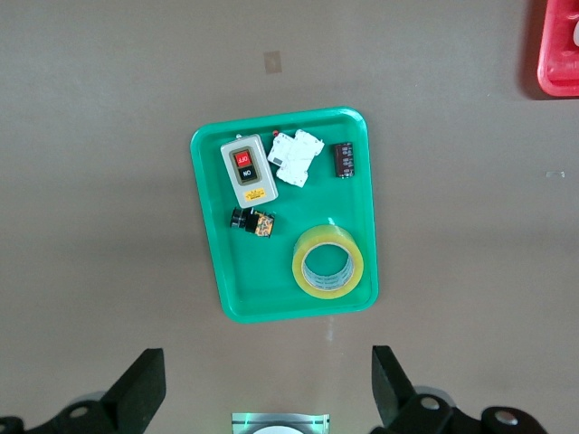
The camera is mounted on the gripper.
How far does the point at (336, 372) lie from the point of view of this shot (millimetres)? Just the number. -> 656
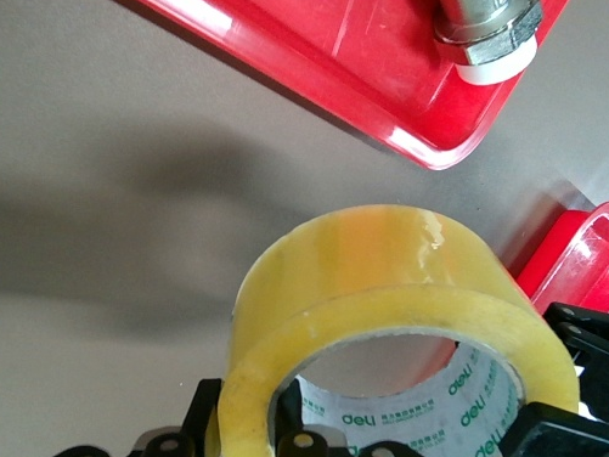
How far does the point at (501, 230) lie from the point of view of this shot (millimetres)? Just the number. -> 415
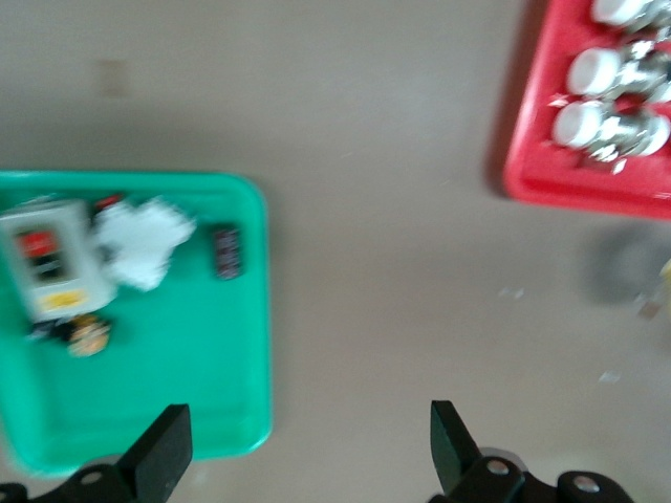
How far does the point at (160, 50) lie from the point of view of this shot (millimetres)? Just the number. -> 342
